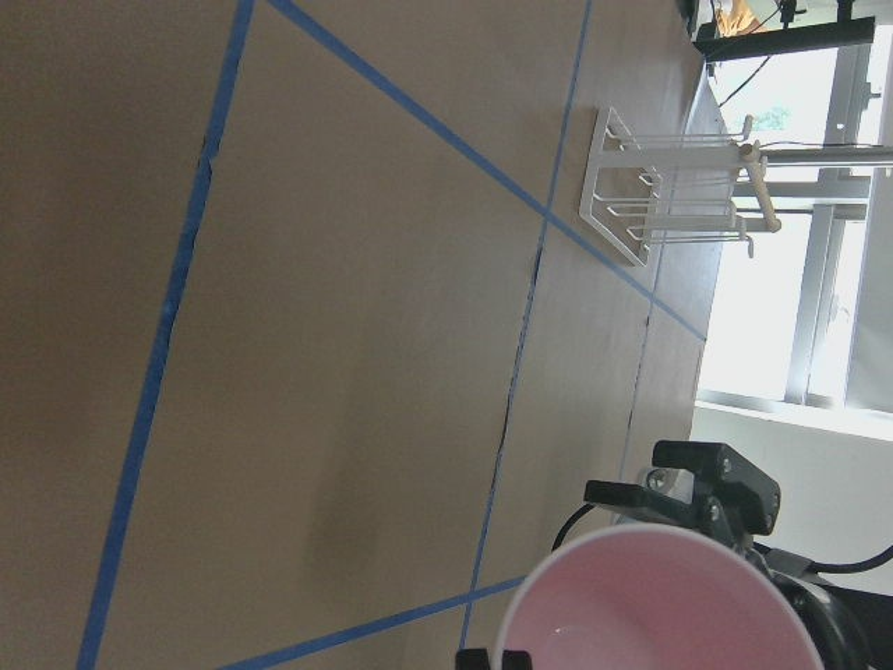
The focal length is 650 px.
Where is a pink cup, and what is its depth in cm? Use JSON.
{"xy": [636, 596], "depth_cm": 25.3}
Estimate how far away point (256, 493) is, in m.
0.402
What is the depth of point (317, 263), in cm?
41.9
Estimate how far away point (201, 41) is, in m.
0.334
